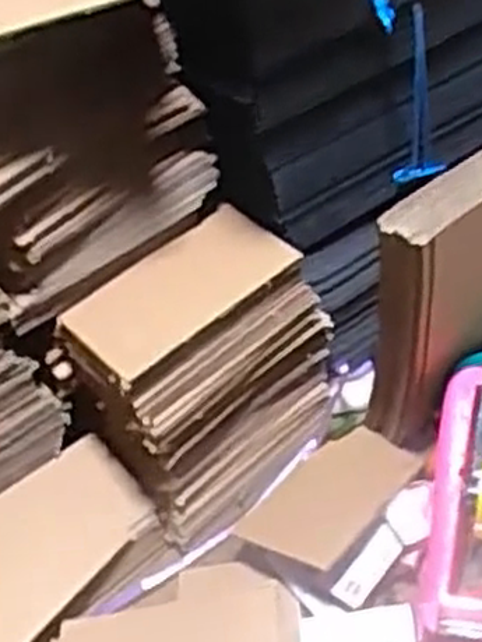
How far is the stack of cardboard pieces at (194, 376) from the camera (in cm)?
66.4
